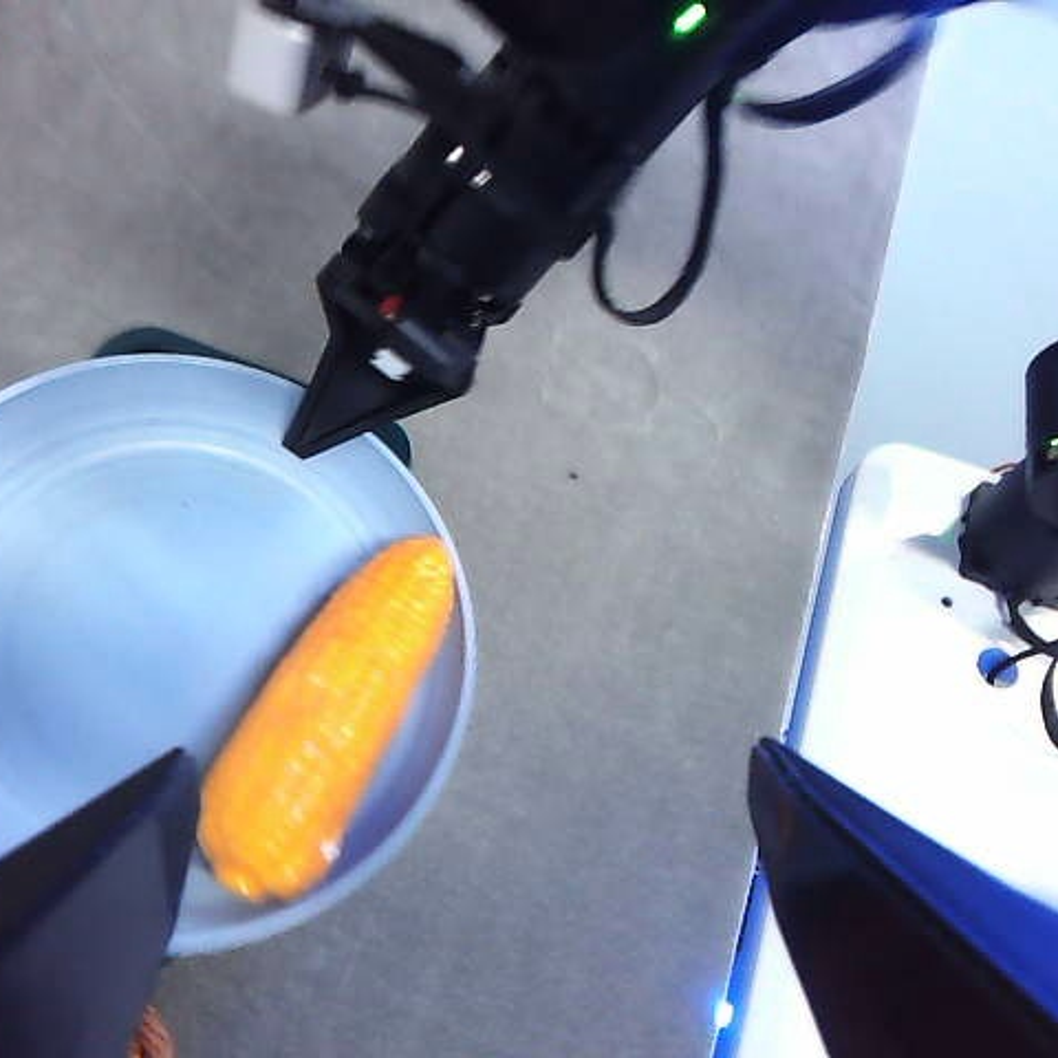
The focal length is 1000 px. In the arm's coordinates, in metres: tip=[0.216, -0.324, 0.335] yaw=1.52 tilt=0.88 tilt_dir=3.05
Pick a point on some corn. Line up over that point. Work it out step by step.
Corn: at (287, 783)
Where the gripper would land: (443, 1005)
Error right in the image ≈ -0.055 m
Error up in the image ≈ 0.057 m
Image right, in the arm's axes = (cos(yaw), sin(yaw)) = (cos(1.52), sin(1.52)) = (0.051, 0.999)
Image up, in the arm's axes = (-sin(yaw), cos(yaw)) = (-0.999, 0.051)
Move = error right · image right + error up · image up = -0.055 · (0.051, 0.999) + 0.057 · (-0.999, 0.051) = (-0.060, -0.052) m
Target = tip + move = (0.216, -0.324) + (-0.060, -0.052) = (0.156, -0.376) m
Distance to move = √((-0.060)² + (-0.052)²) = 0.079 m
Lined up to begin with (within 0.02 m)? 0.079 ≥ 0.02, so no
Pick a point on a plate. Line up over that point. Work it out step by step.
Plate: at (87, 574)
Where the gripper would land: (443, 1005)
Error right in the image ≈ -0.135 m
Error up in the image ≈ 0.134 m
Image right, in the arm's axes = (cos(yaw), sin(yaw)) = (cos(1.52), sin(1.52)) = (0.051, 0.999)
Image up, in the arm's axes = (-sin(yaw), cos(yaw)) = (-0.999, 0.051)
Move = error right · image right + error up · image up = -0.135 · (0.051, 0.999) + 0.134 · (-0.999, 0.051) = (-0.141, -0.128) m
Target = tip + move = (0.216, -0.324) + (-0.141, -0.128) = (0.075, -0.452) m
Distance to move = √((-0.141)² + (-0.128)²) = 0.190 m
Lined up to begin with (within 0.02 m)? 0.190 ≥ 0.02, so no
